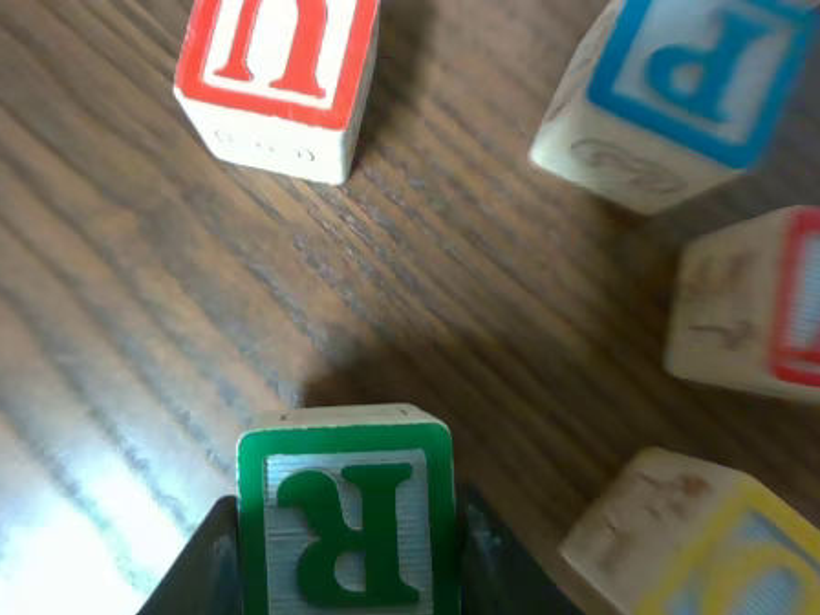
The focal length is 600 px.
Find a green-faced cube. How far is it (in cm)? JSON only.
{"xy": [346, 473], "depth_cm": 8.1}
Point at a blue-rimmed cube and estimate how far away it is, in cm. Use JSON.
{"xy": [685, 70], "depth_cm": 9.7}
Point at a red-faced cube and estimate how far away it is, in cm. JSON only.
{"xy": [798, 308], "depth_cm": 9.4}
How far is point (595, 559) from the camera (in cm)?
10.8
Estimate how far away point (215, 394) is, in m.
0.13
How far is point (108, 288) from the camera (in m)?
0.13
